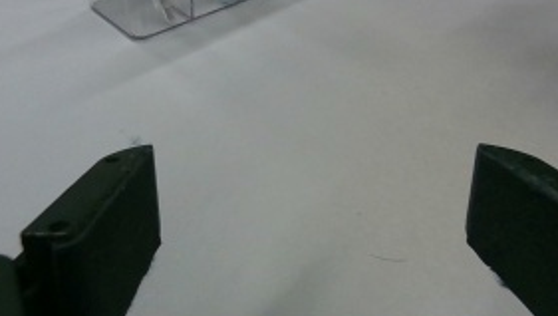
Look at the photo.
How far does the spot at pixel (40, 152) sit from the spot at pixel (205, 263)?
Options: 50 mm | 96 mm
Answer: 96 mm
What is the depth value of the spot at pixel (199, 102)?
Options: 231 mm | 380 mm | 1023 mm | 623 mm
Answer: 231 mm
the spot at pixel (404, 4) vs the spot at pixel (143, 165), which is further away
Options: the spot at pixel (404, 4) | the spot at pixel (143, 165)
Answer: the spot at pixel (404, 4)
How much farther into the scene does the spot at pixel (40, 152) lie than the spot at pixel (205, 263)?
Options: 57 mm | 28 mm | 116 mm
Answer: 28 mm
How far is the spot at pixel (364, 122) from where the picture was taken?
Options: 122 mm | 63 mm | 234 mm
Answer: 234 mm
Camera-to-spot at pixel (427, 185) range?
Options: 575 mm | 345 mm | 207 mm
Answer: 207 mm
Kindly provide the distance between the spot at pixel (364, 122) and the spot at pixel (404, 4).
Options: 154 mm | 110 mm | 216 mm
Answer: 154 mm
